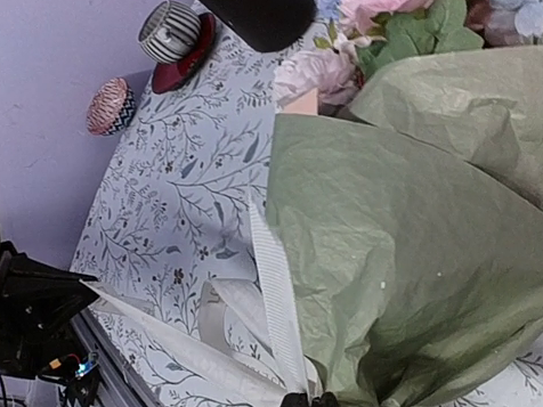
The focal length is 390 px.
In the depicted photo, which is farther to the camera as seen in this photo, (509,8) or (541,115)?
(509,8)

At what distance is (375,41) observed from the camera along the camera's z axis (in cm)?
22.4

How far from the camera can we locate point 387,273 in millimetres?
148

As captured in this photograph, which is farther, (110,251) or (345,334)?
(110,251)

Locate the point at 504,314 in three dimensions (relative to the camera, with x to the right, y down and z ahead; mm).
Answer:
(114, 55, 161)

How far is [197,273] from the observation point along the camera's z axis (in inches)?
15.56

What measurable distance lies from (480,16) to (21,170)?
733 mm

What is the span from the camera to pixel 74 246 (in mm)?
721

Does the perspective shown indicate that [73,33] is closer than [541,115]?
No

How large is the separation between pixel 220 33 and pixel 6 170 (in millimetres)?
455

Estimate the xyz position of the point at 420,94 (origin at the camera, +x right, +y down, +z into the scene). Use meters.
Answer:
(0.066, -0.050, 0.161)

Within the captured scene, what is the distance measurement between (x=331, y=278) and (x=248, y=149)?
0.878 ft

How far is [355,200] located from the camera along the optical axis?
6.38 inches

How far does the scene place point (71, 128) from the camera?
67.3cm

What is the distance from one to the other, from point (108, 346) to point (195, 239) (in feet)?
0.716

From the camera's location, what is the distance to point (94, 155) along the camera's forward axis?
0.716 meters

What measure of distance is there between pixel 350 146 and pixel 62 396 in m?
0.640

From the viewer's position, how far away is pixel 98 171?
0.729 metres

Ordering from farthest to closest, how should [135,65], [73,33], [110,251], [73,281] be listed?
1. [135,65]
2. [73,33]
3. [110,251]
4. [73,281]

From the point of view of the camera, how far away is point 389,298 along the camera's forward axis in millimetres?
145

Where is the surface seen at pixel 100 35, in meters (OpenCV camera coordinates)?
(-0.338, -0.325, 0.666)

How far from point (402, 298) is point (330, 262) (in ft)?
0.112

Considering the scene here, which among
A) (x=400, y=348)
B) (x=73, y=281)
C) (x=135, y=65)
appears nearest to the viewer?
(x=400, y=348)
